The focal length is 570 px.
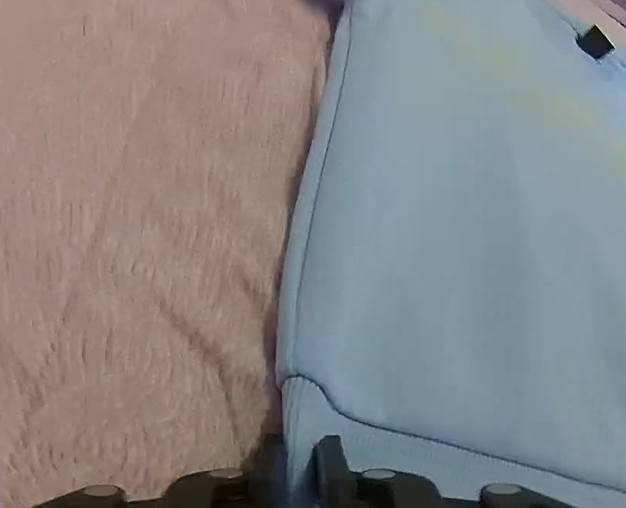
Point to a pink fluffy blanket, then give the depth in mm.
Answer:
(3, 220), 171 mm

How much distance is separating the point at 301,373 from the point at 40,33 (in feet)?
0.614

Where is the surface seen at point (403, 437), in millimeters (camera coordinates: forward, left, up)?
(192, -32, -64)

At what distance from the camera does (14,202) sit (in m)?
0.176

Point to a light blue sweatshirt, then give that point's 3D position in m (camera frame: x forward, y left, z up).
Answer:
[525,249], at (0.266, -0.104, 0.004)

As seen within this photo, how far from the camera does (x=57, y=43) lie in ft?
0.733

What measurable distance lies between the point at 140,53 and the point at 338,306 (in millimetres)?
146

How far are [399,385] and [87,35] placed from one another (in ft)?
0.664

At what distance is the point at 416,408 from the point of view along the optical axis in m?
0.200

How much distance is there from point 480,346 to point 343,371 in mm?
67

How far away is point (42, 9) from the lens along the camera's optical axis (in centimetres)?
23.0

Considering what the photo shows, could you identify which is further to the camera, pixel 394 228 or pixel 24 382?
pixel 394 228

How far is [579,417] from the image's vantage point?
0.231 meters

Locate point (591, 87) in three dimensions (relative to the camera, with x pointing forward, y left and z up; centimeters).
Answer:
(44.0, -24.0, 15.0)

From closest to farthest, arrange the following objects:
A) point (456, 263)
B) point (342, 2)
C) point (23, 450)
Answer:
point (23, 450) < point (456, 263) < point (342, 2)

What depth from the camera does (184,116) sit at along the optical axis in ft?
0.759

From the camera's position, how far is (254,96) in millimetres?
255

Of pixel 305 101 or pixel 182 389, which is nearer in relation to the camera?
pixel 182 389

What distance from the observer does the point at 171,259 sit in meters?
0.193
